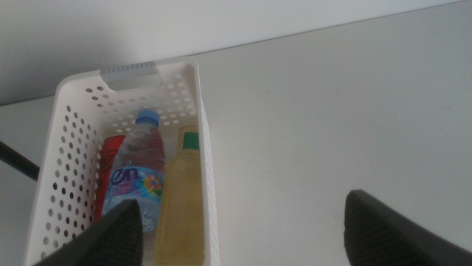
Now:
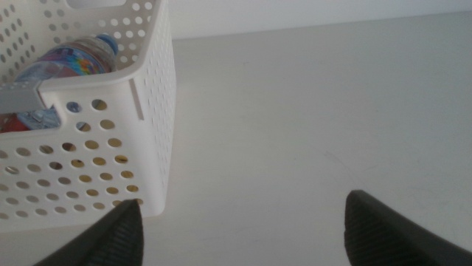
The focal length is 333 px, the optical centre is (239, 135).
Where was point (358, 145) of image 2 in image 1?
hidden
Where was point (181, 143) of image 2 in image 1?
[226, 207]
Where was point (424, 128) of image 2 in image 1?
[425, 190]
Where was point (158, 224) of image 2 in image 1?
out of view
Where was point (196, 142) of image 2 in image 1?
[238, 205]
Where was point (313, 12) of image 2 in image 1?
[335, 13]
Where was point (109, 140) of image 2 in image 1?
out of view
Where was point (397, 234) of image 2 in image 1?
on the gripper
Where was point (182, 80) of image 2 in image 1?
[215, 120]
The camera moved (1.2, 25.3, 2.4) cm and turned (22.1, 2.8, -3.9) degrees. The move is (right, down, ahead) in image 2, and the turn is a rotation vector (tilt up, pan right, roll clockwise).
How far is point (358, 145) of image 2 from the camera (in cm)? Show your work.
In image 1: hidden, so can't triangulate
Estimated depth: about 34.2 cm
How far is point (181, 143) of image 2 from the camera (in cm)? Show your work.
In image 1: (226, 207)
Lens distortion: small
Without the rotation = (226, 207) rotated by (-22.1, -2.8, 3.9) degrees = (195, 361)
Disparity in y = 361 - 143 = 218 px
Pixels from centre = 361 - 135 = 226 px
Depth = (focal length * move down - pixels from centre * move ahead) / disparity = (333 * 25.3 - 226 * 2.4) / 218 = (8424.9 - 542.4) / 218 = 7882.5 / 218 = 36.2 cm
